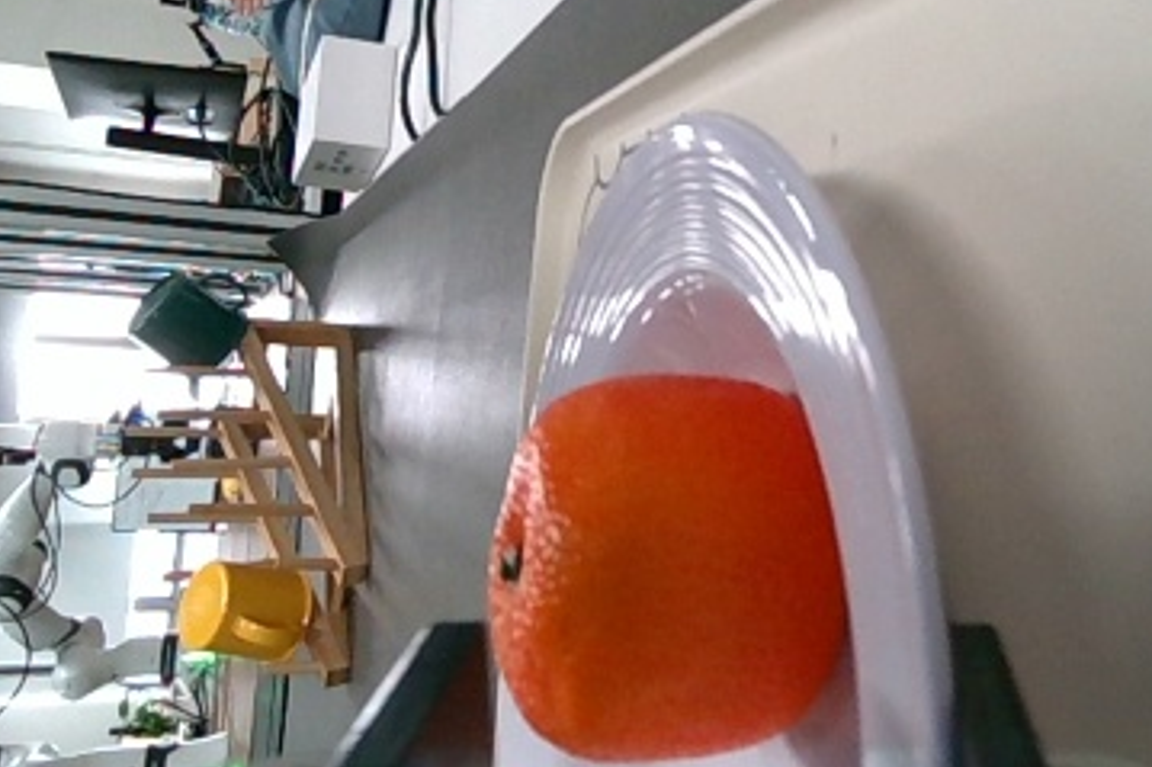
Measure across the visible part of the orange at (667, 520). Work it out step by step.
True span ≈ 6.4 cm
Edge pixels: (667, 377), (667, 755)
Span in the image = 755 - 377 = 378 px
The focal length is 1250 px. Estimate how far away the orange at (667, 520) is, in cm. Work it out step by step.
Distance from the camera = focal length * true span / span in the image = 1250 * 6.4 / 378 = 21.2 cm
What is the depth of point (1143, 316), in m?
0.17
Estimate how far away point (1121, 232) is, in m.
0.17
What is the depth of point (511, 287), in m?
0.52
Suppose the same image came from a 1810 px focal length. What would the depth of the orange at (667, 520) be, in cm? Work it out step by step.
Distance from the camera = focal length * true span / span in the image = 1810 * 6.4 / 378 = 30.6 cm
